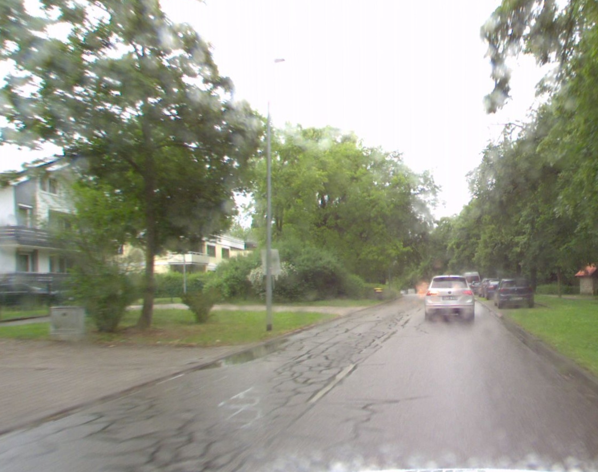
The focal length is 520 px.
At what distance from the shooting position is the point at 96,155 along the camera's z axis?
630 inches

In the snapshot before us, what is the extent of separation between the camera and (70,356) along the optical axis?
12625 millimetres

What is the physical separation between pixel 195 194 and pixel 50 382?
316 inches

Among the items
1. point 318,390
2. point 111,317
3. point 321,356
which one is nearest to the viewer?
point 318,390

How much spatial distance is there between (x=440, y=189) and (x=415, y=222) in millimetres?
4851

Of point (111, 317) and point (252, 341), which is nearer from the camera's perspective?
point (252, 341)

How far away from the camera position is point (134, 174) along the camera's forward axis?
17.7m

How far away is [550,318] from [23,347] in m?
13.8

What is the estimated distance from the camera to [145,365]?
37.4 feet

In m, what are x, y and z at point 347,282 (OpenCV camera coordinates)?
(3.80, 3.38, 38.39)

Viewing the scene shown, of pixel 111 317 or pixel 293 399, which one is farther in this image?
pixel 111 317

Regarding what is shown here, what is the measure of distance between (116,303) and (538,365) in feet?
39.2

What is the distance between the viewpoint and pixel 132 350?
44.7 feet

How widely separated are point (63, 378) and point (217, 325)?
8721 mm

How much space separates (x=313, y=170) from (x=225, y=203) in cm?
2230

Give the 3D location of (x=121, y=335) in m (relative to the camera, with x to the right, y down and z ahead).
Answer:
(-4.58, 2.76, 15.86)

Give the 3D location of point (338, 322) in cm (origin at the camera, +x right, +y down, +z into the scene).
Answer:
(170, 338, 2063)

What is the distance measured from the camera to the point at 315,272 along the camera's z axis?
3411cm

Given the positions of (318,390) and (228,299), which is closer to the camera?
(318,390)

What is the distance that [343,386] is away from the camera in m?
7.28

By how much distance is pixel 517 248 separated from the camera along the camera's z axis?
44022 millimetres

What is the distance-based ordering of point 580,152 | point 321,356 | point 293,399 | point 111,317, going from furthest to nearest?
point 111,317 > point 321,356 > point 580,152 > point 293,399

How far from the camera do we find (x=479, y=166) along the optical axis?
2627 centimetres
